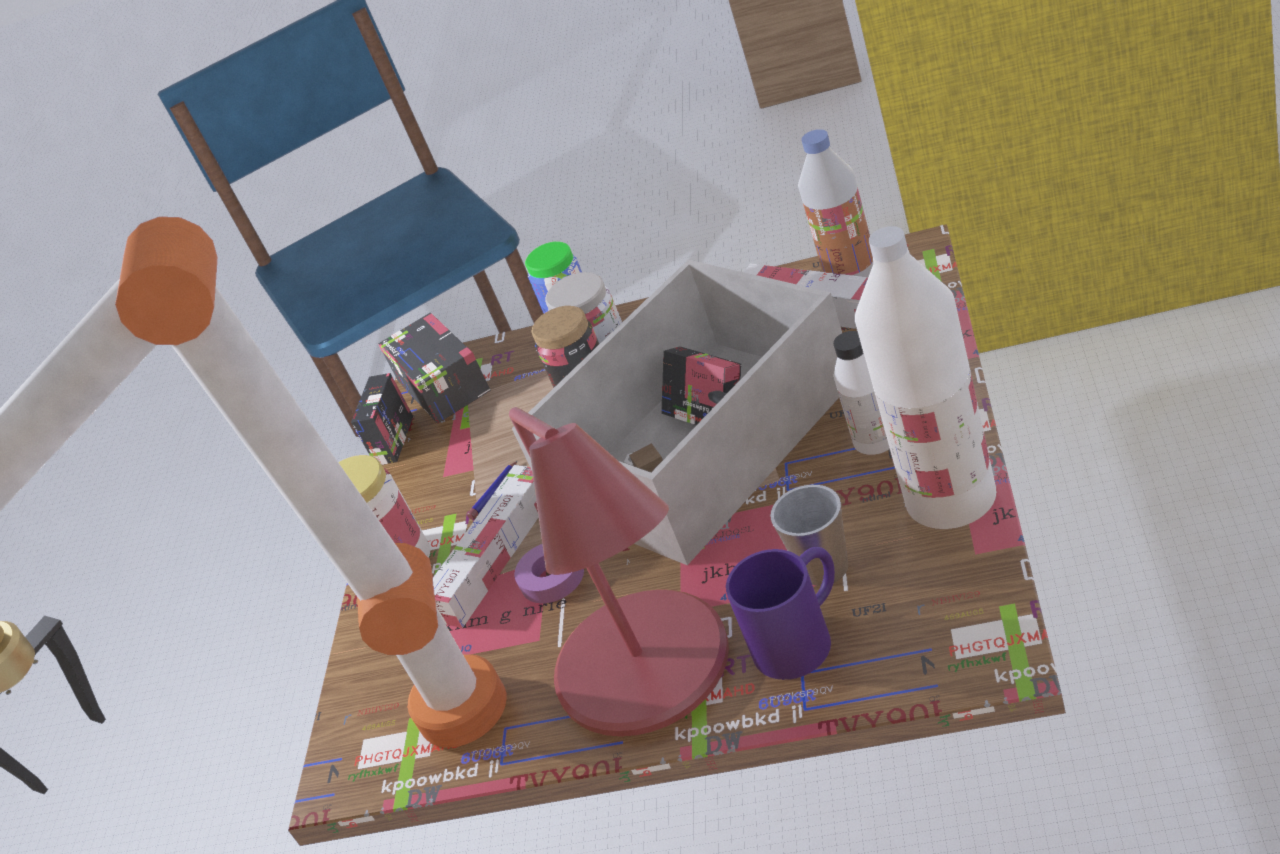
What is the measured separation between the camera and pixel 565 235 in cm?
362.5

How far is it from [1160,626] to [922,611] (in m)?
1.02

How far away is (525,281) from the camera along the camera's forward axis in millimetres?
2815

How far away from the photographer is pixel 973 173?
258.4cm

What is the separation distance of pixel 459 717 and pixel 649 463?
1.157ft

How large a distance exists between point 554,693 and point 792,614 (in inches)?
10.33

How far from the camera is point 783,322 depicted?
165.2 cm

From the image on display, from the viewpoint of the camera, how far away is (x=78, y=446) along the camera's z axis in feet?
11.75

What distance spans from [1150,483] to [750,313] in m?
1.08

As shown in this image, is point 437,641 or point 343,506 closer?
point 343,506

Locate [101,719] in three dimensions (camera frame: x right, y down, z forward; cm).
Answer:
(-50.1, 27.2, 140.8)

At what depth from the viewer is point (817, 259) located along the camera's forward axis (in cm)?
184.0

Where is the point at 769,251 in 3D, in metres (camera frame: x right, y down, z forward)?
(0.283, -0.384, 3.307)

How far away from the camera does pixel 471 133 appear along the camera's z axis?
165.18 inches

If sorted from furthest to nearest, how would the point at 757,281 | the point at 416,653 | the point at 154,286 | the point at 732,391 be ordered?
the point at 757,281, the point at 732,391, the point at 416,653, the point at 154,286

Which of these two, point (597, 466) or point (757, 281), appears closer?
point (597, 466)

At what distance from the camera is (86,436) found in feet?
11.83
